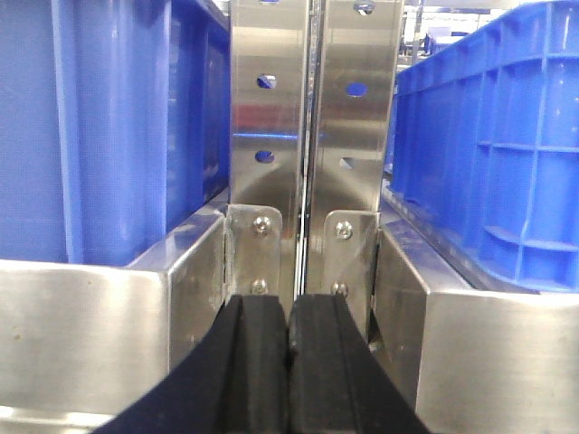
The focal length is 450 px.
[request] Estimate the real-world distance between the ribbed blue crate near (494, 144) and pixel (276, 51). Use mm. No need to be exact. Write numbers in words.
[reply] One hundred forty-nine millimetres.
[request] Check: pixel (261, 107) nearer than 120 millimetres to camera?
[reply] No.
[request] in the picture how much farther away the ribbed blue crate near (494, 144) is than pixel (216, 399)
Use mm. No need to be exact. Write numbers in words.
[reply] Two hundred fourteen millimetres.
